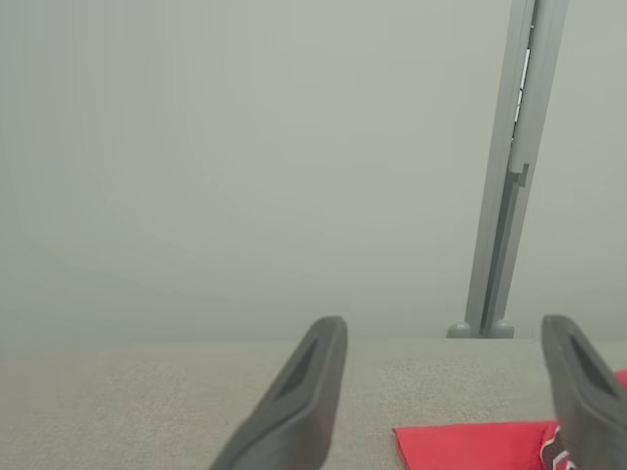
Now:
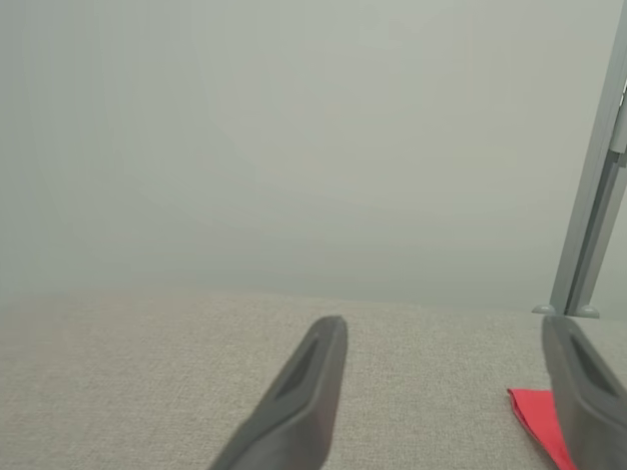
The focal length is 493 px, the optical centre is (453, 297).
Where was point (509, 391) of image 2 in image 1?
[394, 430]
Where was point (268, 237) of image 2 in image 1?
[164, 275]
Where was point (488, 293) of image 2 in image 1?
[401, 316]
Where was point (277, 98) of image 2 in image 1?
[162, 132]
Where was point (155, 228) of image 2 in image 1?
[37, 274]
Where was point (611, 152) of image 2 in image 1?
[510, 173]
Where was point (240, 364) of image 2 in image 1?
[108, 427]
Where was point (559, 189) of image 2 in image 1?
[463, 211]
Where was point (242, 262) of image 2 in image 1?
[138, 302]
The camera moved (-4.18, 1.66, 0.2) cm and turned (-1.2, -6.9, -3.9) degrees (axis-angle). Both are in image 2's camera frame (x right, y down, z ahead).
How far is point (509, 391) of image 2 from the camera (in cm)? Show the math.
In image 1: (394, 430)
Lens distortion: small
Corrected for the turn = (394, 430) rotated by (1.2, 6.9, 3.9) degrees = (445, 416)
Parallax in x = 445 - 509 = -64 px
Pixels from centre = 445 - 453 = -8 px
Depth = (focal length * move right - pixels from centre * move ahead) / parallax = (493 * (-4.18) - (-8) * 0.2) / (-64) = (-2060.74 - (-1.6)) / (-64) = -2059.14 / (-64) = 32.2 cm
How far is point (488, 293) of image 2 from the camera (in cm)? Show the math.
In image 1: (401, 316)
Lens distortion: small
Corrected for the turn = (401, 316) rotated by (1.2, 6.9, 3.9) degrees = (460, 304)
Parallax in x = 460 - 488 = -28 px
Pixels from centre = 460 - 453 = 7 px
Depth = (focal length * move right - pixels from centre * move ahead) / parallax = (493 * (-4.18) - 7 * 0.2) / (-28) = (-2060.74 - 1.4) / (-28) = -2062.14 / (-28) = 73.6 cm
